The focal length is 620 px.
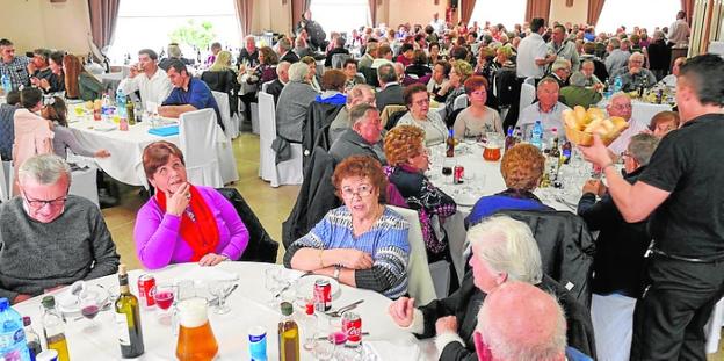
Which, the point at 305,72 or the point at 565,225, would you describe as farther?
the point at 305,72

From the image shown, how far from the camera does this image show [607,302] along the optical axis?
272 cm

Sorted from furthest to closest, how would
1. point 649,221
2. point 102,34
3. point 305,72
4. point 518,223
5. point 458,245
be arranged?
point 102,34, point 305,72, point 458,245, point 649,221, point 518,223

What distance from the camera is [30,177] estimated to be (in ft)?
7.64

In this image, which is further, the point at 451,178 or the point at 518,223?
the point at 451,178

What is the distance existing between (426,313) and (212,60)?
8.42m

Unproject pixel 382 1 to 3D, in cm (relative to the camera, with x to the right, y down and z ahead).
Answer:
(54, -479, 1661)

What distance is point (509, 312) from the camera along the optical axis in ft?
4.45

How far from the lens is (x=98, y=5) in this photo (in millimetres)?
10062

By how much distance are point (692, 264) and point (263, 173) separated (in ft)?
14.3

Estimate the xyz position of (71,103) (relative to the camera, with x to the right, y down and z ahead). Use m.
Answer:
(-3.02, -0.79, 6.43)

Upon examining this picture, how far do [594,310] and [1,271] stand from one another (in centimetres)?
253

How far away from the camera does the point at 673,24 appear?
38.2 feet

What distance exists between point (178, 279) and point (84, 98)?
4.93 metres

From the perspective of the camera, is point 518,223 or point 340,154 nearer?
point 518,223

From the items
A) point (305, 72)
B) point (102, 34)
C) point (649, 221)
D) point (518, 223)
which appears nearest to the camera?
point (518, 223)

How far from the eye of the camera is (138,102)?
20.4ft

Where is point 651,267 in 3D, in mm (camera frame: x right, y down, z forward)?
(1131, 340, 2420)

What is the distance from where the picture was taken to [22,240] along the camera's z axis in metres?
2.47

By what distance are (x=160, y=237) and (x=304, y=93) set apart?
136 inches

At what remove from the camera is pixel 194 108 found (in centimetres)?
552

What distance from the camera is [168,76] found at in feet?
18.1

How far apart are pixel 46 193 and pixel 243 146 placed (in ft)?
16.7
